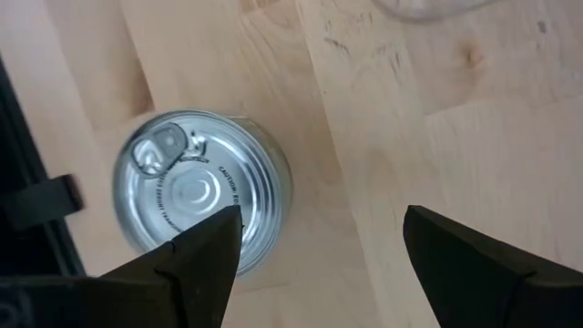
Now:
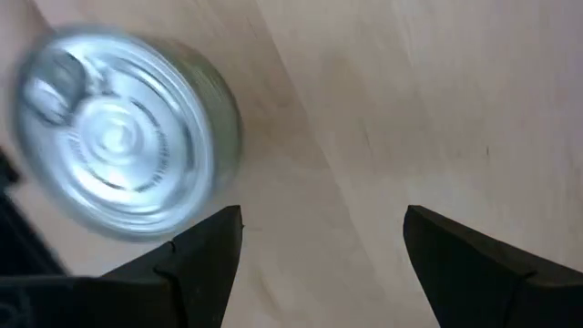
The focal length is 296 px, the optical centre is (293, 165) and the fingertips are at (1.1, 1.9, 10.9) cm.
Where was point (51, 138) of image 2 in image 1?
[141, 185]
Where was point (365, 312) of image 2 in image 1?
out of view
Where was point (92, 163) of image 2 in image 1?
[168, 210]
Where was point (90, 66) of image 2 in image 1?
[194, 139]
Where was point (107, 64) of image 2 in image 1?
[207, 139]
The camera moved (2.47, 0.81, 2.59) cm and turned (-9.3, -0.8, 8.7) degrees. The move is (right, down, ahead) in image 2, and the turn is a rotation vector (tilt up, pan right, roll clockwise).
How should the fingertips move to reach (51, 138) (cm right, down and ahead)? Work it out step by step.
In image 1: (141, 185)
Lens distortion: small
Without the rotation = (141, 185) rotated by (9.3, 0.8, -8.7) degrees = (148, 159)
Disparity in x = 148 - 51 = 97 px
Pixels from centre = 148 - 293 = -145 px
Depth = (focal length × move right - pixels from centre × move ahead) / disparity = (296 × 2.47 - (-145) × 2.59) / 97 = (731.12 - (-375.55)) / 97 = 1106.67 / 97 = 11.4 cm
Right of the camera ≈ -9.5 cm
Down from the camera ≈ -1.1 cm
Offset = (right, down, depth) - fingertips = (-9.5, -1.1, 11.4) - (1.1, 1.9, 10.9) = (-10.6, -3.0, 0.5) cm
Would closing now pinch that exact spot? no
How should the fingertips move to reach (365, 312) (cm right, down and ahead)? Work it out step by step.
In image 1: out of view, so can't triangulate
Estimated depth ≈ 16.3 cm
Right of the camera = (x - centre x) × depth / focal length = (365 - 293) × 16.3 / 296 = 4.0 cm
Down from the camera = (y - centre y) × depth / focal length = (312 - 165) × 16.3 / 296 = 8.1 cm
Offset = (right, down, depth) - fingertips = (4.0, 8.1, 16.3) - (1.1, 1.9, 10.9) = (2.9, 6.2, 5.4) cm
Would closing now pinch that exact spot? no
